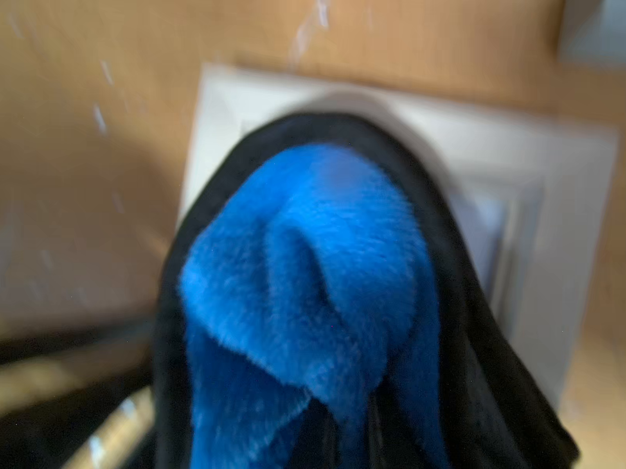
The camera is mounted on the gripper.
- closest to lens, the spot at pixel (132, 230) or the spot at pixel (500, 120): The spot at pixel (500, 120)
- closest to lens, the spot at pixel (582, 165) or the spot at pixel (342, 403): The spot at pixel (342, 403)
- closest to lens, the spot at pixel (504, 130) or the spot at pixel (335, 385): The spot at pixel (335, 385)
- depth to the spot at pixel (126, 266): 133 mm
- real distance the spot at pixel (126, 266) to the spot at pixel (342, 403): 121 mm
- line length the spot at pixel (500, 120) to the spot at pixel (504, 130): 4 mm
- the spot at pixel (335, 385) / the spot at pixel (132, 230) distance: 119 mm
